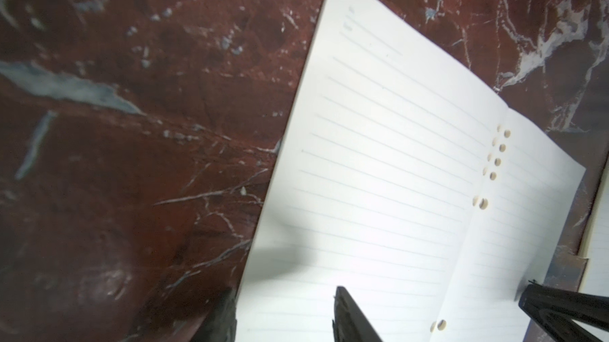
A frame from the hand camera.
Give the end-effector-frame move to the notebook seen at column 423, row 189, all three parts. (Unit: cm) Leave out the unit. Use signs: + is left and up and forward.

-8.4, 1.6, 5.4

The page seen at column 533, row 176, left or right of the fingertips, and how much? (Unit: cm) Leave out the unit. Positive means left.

-20.3

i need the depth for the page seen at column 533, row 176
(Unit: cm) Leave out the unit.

18.3

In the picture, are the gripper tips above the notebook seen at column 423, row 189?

no

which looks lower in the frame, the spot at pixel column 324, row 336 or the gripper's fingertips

the spot at pixel column 324, row 336

